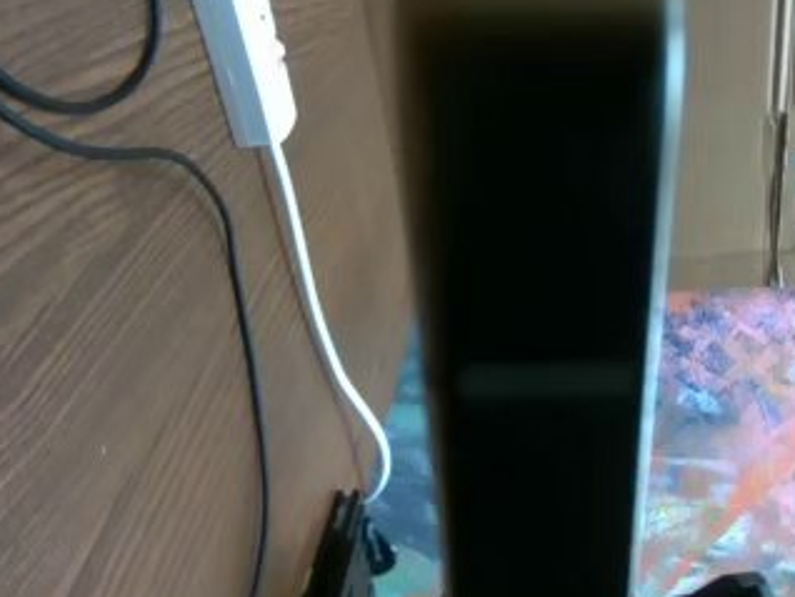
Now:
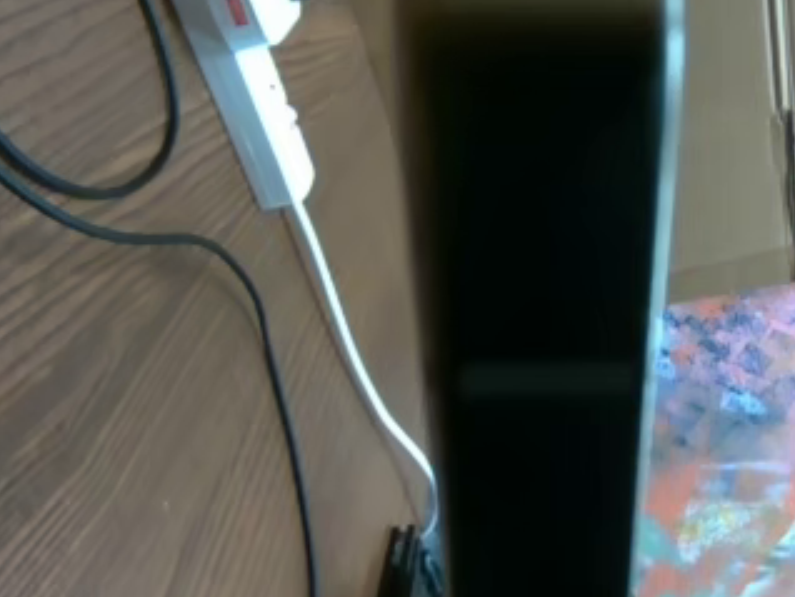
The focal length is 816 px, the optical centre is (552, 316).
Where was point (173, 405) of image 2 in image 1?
[122, 344]
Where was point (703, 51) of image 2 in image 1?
[706, 41]
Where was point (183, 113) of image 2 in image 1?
[165, 32]
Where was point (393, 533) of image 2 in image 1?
[337, 497]
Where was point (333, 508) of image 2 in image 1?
[279, 466]
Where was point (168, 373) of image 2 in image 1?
[120, 309]
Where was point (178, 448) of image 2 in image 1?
[123, 390]
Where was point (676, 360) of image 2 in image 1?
hidden
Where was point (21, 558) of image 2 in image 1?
out of view
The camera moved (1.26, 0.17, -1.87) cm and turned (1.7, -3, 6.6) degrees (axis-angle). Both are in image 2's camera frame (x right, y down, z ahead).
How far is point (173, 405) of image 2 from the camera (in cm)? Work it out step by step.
Same point in image 1: (122, 344)
Lens distortion: small
Corrected for the turn = (122, 344) rotated by (-1.7, 3, -6.6) degrees = (181, 413)
Shift in x = 181 - 173 = 8 px, too small to triangulate
Depth by eye ≈ 39.2 cm
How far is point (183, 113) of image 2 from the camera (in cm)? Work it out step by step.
Same point in image 1: (165, 32)
Lens distortion: small
Corrected for the turn = (165, 32) rotated by (-1.7, 3, -6.6) degrees = (192, 107)
Shift in x = 192 - 183 = 9 px, too small to triangulate
Depth by eye ≈ 45.2 cm
